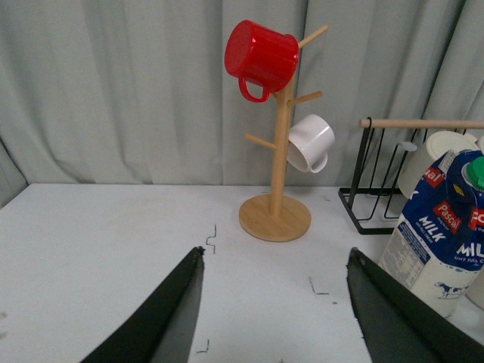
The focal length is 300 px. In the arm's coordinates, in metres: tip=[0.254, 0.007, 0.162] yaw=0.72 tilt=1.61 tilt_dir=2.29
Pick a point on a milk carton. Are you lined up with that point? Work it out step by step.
Milk carton: at (434, 251)
Where the gripper would land if lowered straight down: below the picture
Offset right in the picture: about 0.196 m
Offset up in the picture: about 0.162 m
Picture right, in the arm's axes = (cos(yaw), sin(yaw)) = (cos(0.72), sin(0.72)) = (0.752, 0.659)
Picture up, in the arm's axes = (-sin(yaw), cos(yaw)) = (-0.659, 0.752)
Move = offset right * picture right + offset up * picture up = 0.196 * (0.752, 0.659) + 0.162 * (-0.659, 0.752) = (0.041, 0.251) m
Goal = tip + move = (0.254, 0.007) + (0.041, 0.251) = (0.295, 0.258) m
Length of the move = sqrt(0.041^2 + 0.251^2) = 0.254 m
Lined up (within 0.02 m)? 0.254 >= 0.02, so no
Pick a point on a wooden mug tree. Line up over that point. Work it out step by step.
Wooden mug tree: at (273, 217)
Where the gripper would land if lowered straight down: below the picture
Offset right in the picture: about 0.054 m
Offset up in the picture: about 0.354 m
Picture right, in the arm's axes = (cos(yaw), sin(yaw)) = (cos(0.72), sin(0.72)) = (0.752, 0.659)
Picture up, in the arm's axes = (-sin(yaw), cos(yaw)) = (-0.659, 0.752)
Move = offset right * picture right + offset up * picture up = 0.054 * (0.752, 0.659) + 0.354 * (-0.659, 0.752) = (-0.193, 0.302) m
Goal = tip + move = (0.254, 0.007) + (-0.193, 0.302) = (0.061, 0.309) m
Length of the move = sqrt((-0.193)^2 + 0.302^2) = 0.358 m
Lined up already (within 0.02 m)? 0.358 >= 0.02, so no
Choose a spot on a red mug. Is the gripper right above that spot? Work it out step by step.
Red mug: at (261, 54)
Where the gripper would land if lowered straight down: below the picture
Offset right in the picture: about 0.013 m
Offset up in the picture: about 0.293 m
Picture right, in the arm's axes = (cos(yaw), sin(yaw)) = (cos(0.72), sin(0.72)) = (0.752, 0.659)
Picture up, in the arm's axes = (-sin(yaw), cos(yaw)) = (-0.659, 0.752)
Move = offset right * picture right + offset up * picture up = 0.013 * (0.752, 0.659) + 0.293 * (-0.659, 0.752) = (-0.183, 0.229) m
Goal = tip + move = (0.254, 0.007) + (-0.183, 0.229) = (0.071, 0.236) m
Length of the move = sqrt((-0.183)^2 + 0.229^2) = 0.293 m
Lined up (within 0.02 m)? 0.293 >= 0.02, so no
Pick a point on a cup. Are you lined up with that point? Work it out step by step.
Cup: at (311, 136)
Where the gripper would land if lowered straight down: below the picture
Offset right in the picture: about 0.101 m
Offset up in the picture: about 0.361 m
Picture right, in the arm's axes = (cos(yaw), sin(yaw)) = (cos(0.72), sin(0.72)) = (0.752, 0.659)
Picture up, in the arm's axes = (-sin(yaw), cos(yaw)) = (-0.659, 0.752)
Move = offset right * picture right + offset up * picture up = 0.101 * (0.752, 0.659) + 0.361 * (-0.659, 0.752) = (-0.162, 0.338) m
Goal = tip + move = (0.254, 0.007) + (-0.162, 0.338) = (0.092, 0.345) m
Length of the move = sqrt((-0.162)^2 + 0.338^2) = 0.375 m
Lined up (within 0.02 m)? 0.375 >= 0.02, so no
